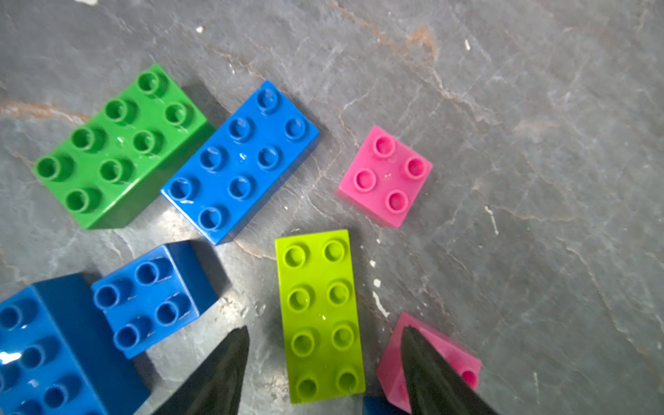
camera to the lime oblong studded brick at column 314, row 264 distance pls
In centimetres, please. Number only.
9.8
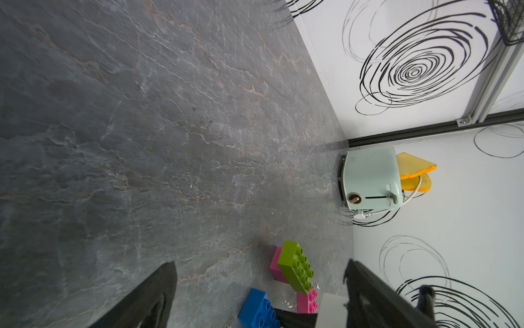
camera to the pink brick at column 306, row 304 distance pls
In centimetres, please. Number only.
28.4
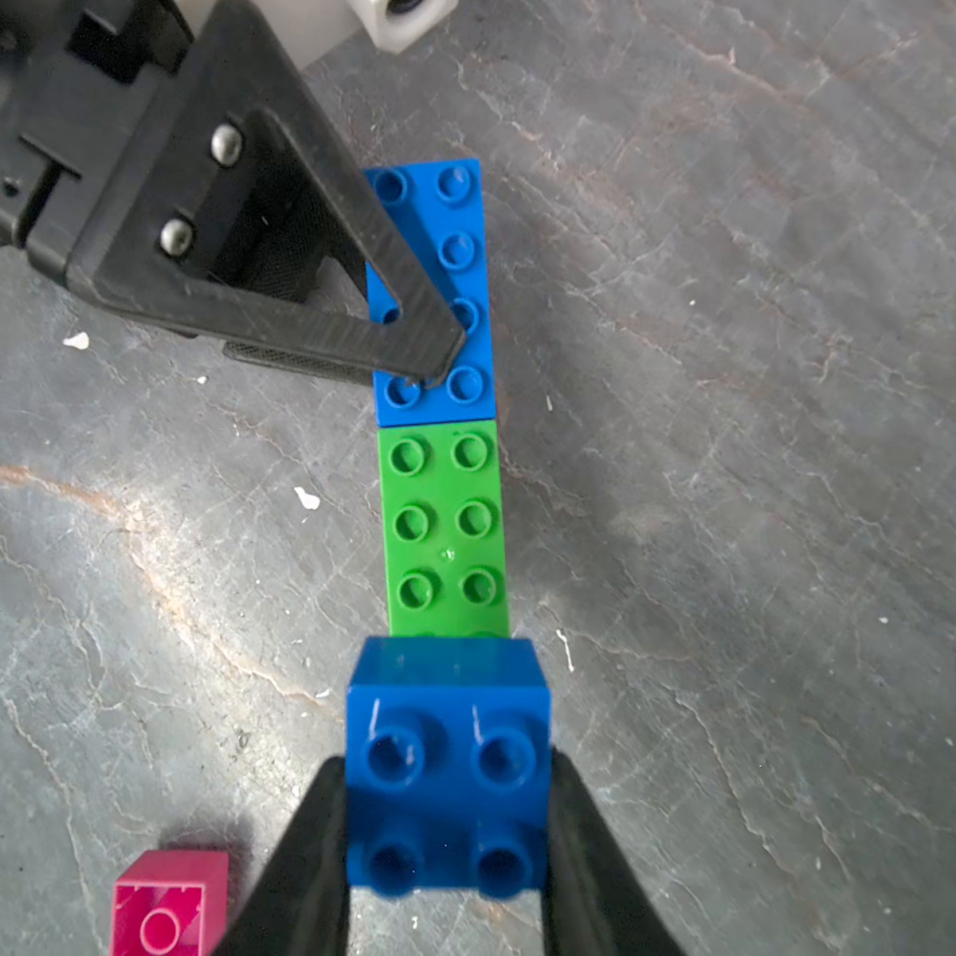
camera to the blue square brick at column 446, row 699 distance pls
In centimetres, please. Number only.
8.2
